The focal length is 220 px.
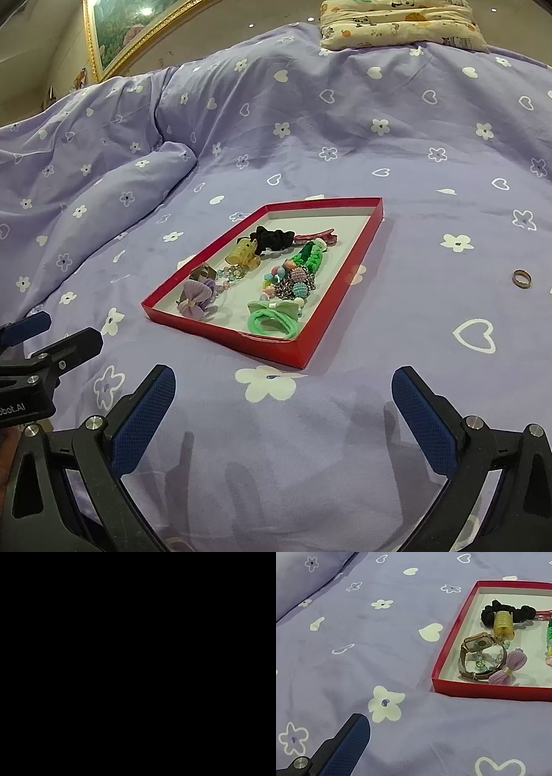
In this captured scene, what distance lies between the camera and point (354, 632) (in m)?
0.360

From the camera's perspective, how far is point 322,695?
260 millimetres

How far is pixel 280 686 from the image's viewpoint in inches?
11.24

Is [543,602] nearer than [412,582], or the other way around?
[543,602]

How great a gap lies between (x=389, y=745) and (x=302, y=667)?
0.655 feet

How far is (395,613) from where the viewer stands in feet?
1.263

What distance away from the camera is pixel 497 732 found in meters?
0.156

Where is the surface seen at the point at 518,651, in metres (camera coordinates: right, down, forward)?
(0.103, -0.012, 0.199)

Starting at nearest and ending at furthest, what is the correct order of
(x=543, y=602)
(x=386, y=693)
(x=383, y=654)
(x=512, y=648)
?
(x=386, y=693), (x=512, y=648), (x=383, y=654), (x=543, y=602)

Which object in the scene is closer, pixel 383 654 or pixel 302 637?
pixel 383 654

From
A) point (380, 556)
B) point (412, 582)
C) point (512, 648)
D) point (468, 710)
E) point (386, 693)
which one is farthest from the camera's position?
point (380, 556)

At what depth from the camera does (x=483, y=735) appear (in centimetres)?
15.8

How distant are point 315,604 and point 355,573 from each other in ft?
0.529

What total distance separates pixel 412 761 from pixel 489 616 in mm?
236

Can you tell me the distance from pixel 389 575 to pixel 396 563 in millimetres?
60

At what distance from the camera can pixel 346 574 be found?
58.6 cm

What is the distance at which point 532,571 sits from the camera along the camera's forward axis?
16.66 inches

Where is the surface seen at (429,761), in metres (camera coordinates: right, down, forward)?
(0.009, 0.076, 0.160)

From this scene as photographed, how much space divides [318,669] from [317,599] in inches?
11.30

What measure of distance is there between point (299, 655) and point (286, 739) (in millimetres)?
153

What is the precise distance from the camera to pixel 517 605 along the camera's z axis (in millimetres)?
351

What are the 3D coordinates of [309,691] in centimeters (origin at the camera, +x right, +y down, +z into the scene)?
(-14.1, 3.7, 26.9)

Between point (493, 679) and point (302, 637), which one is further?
point (302, 637)
